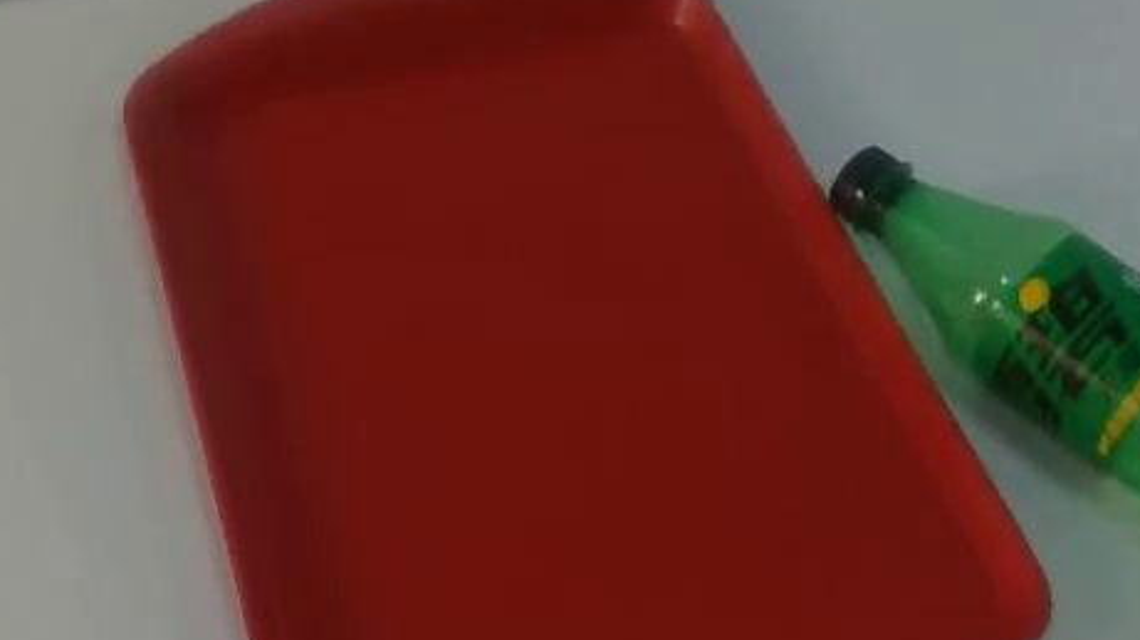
For the black cap at column 874, row 181, the width is one inch.
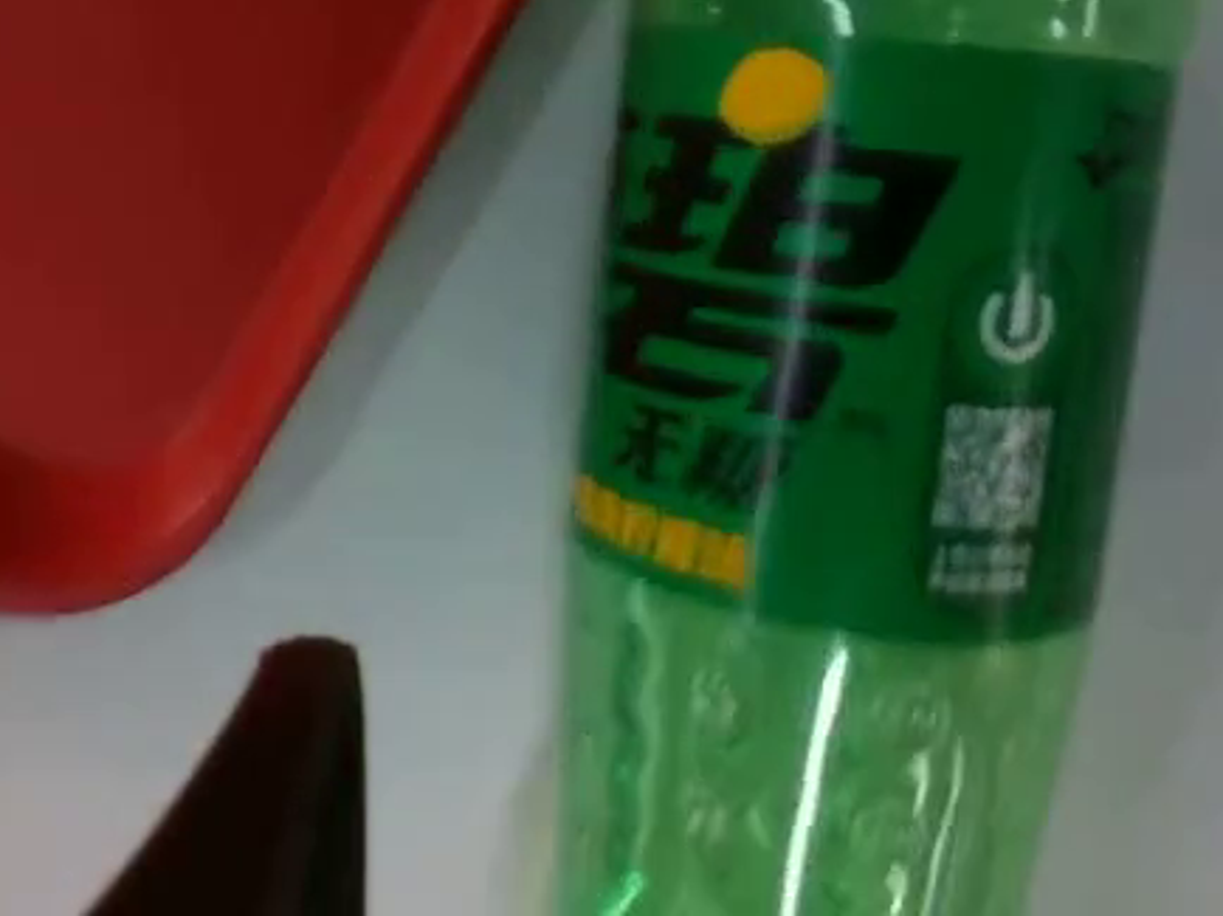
For the green label, the width is two inches.
